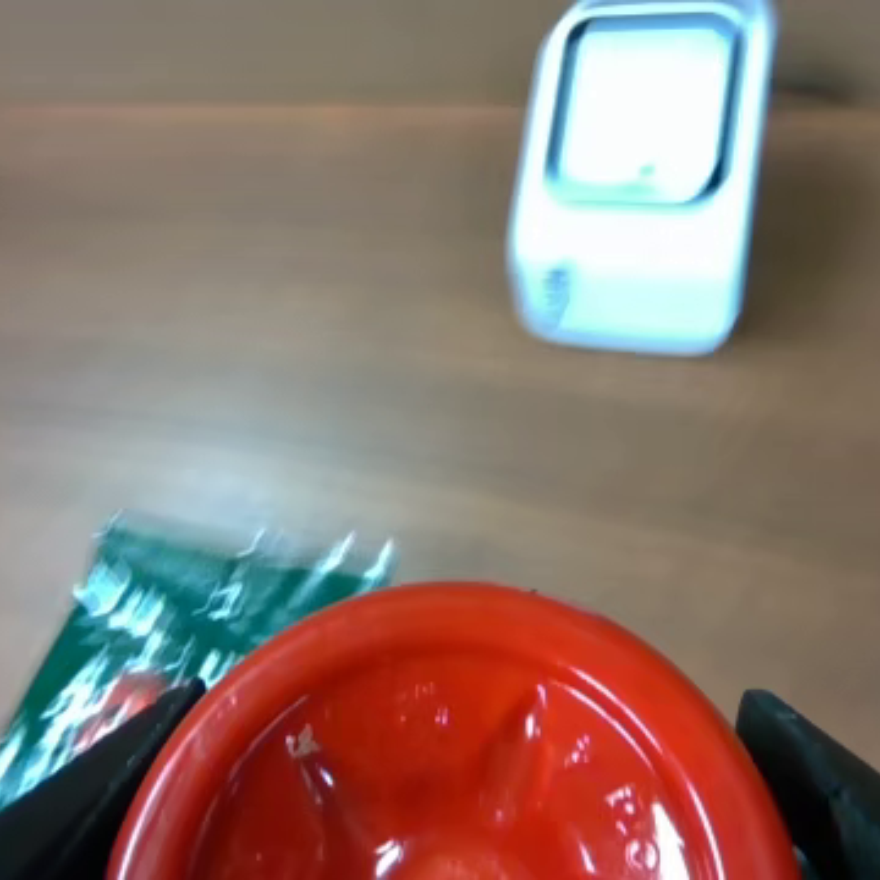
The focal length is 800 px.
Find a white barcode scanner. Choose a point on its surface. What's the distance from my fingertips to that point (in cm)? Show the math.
Where the fingertips would meet: at (470, 728), depth ≈ 9.5 cm
White barcode scanner: at (629, 235), depth ≈ 30.7 cm
Ahead = object depth - fingertip depth = 30.7 - 9.5 = 21.2 cm
Right of the fingertips ≈ 6.1 cm
Down from the fingertips ≈ -11.3 cm
Distance = sqrt(ahead^2 + right^2 + down^2) = sqrt(21.2^2 + 6.1^2 + (-11.3)^2) = 24.8 cm
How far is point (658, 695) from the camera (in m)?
0.076
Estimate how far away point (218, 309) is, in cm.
42.8
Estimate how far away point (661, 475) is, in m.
0.323
